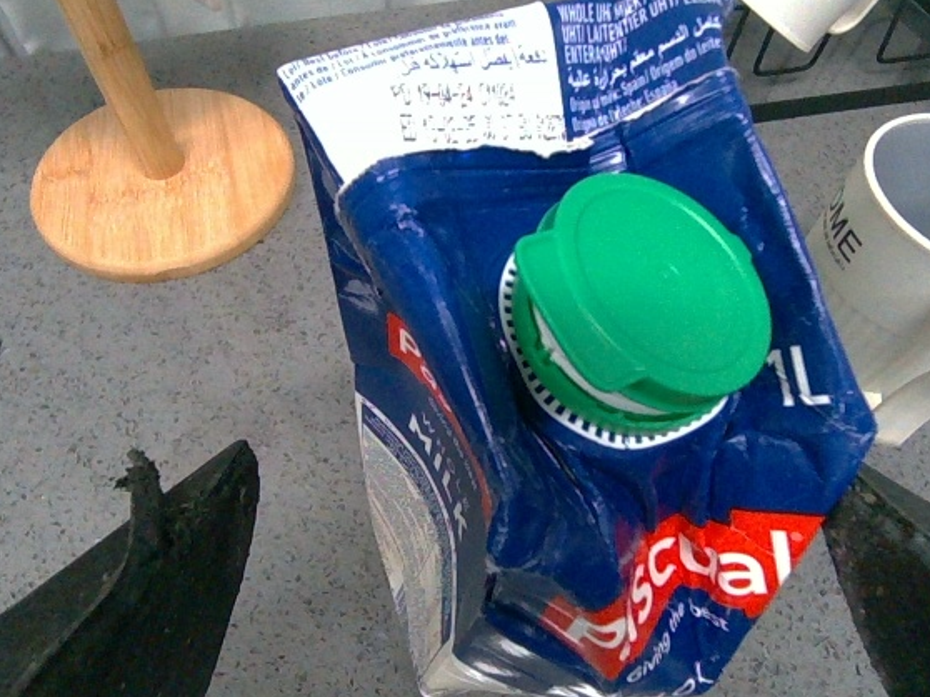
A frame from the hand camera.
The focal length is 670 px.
[request] If I flick the wooden mug tree sideways toward whichever left-or-right border of the image is farthest, does it go left or right? Answer in JSON.
[reply] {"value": "right"}
[request] Scanning the image from left to right, would you reach the wooden mug tree after or before the gripper? Answer in JSON.
[reply] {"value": "before"}
